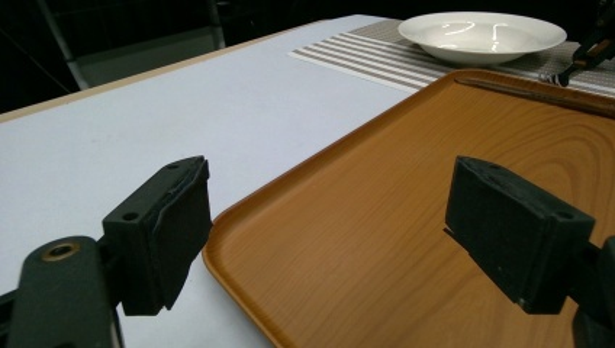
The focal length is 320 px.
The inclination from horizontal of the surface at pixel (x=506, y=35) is 31°.
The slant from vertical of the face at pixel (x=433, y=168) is 89°.
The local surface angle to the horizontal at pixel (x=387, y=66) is 1°.
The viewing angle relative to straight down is 52°.
